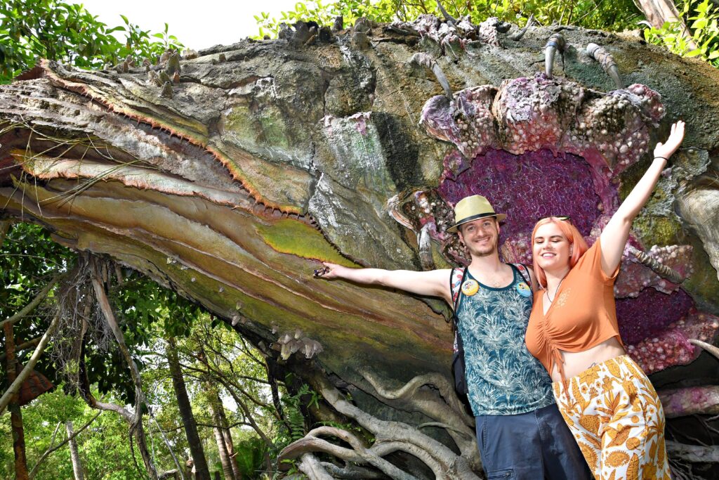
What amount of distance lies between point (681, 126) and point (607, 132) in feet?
1.96

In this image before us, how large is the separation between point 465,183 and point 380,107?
70cm

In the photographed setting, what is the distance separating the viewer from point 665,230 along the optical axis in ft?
10.6

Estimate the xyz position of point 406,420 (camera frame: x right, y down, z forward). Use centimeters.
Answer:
(30, 115, 381)

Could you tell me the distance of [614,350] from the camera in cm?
229

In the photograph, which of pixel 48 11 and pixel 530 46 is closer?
pixel 530 46

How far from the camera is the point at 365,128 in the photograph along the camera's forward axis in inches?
139

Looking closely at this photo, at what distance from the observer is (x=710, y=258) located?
321 cm

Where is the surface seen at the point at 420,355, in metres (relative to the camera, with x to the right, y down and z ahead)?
(0.39, 0.74, 3.79)

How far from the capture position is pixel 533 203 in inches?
130

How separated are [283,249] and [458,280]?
1.32 metres

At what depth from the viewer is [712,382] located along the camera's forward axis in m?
3.50

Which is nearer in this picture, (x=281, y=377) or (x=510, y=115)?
(x=510, y=115)

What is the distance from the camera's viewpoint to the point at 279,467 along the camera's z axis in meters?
4.37

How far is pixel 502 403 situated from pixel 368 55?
237 centimetres

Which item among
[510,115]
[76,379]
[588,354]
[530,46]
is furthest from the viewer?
[76,379]

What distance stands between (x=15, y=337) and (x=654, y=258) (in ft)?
20.0

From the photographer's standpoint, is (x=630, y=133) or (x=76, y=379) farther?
(x=76, y=379)

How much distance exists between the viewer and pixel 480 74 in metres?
3.57

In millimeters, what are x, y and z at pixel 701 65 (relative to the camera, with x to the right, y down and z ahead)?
(2114, -1075, 3682)

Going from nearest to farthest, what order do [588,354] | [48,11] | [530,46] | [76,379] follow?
[588,354] < [530,46] < [76,379] < [48,11]

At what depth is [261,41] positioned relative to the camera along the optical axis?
394cm

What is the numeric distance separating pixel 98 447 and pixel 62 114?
1283 centimetres
